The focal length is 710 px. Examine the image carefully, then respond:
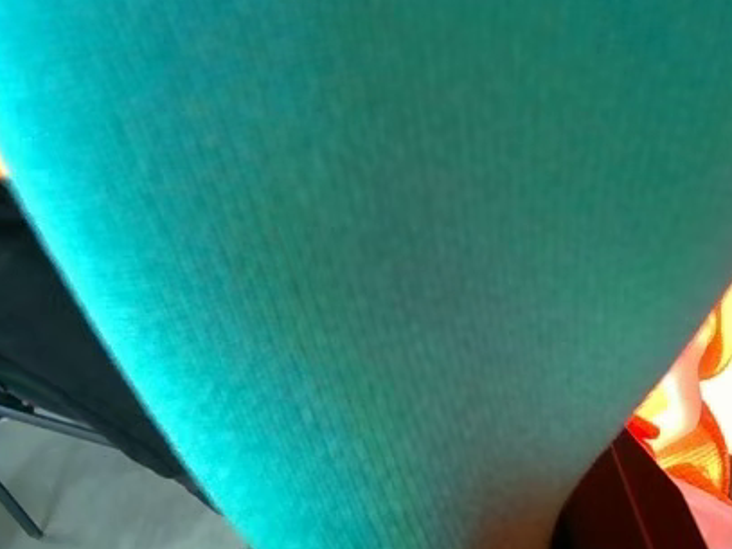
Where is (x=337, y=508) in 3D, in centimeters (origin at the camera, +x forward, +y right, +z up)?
(5.1, -0.2, -1.7)

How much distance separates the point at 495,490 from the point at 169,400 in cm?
2.5

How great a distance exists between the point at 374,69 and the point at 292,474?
0.028 m

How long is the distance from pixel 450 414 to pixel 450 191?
0.63 inches

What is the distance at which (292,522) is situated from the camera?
5.1 cm

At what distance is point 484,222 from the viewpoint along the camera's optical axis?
0.047 metres

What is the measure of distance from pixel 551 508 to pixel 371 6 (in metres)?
0.041

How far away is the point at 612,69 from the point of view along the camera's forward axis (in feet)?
0.150

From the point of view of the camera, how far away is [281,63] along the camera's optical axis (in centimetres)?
4.2

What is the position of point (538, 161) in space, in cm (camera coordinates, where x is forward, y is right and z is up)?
(4.7, 1.1, 0.7)

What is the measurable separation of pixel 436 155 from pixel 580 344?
1.9cm

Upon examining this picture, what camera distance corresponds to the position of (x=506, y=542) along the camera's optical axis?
5.5 cm

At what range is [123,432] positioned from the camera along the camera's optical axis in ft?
2.324

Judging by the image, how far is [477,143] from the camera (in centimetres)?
4.5

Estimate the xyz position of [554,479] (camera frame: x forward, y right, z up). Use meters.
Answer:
(0.057, 0.015, -0.017)

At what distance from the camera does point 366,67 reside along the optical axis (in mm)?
42

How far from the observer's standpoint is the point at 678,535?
0.062 meters
